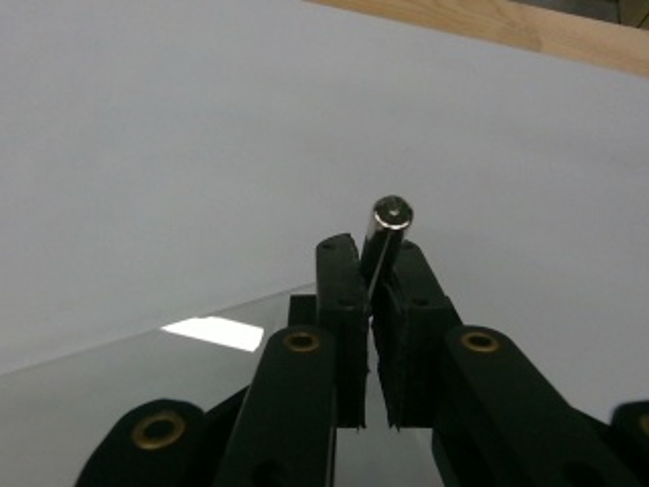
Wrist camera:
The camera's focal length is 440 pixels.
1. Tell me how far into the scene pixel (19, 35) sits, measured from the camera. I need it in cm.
19.5 centimeters
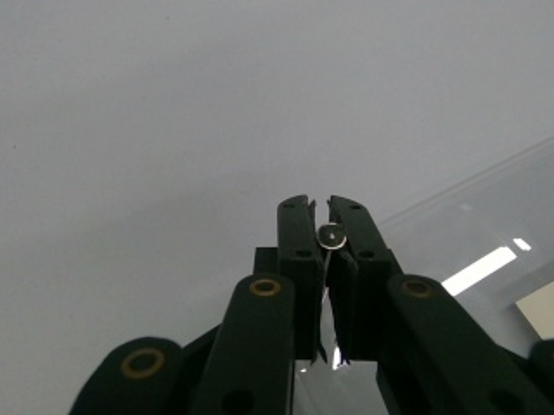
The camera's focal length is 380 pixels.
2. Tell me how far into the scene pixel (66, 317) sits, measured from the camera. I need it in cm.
13.1 centimeters
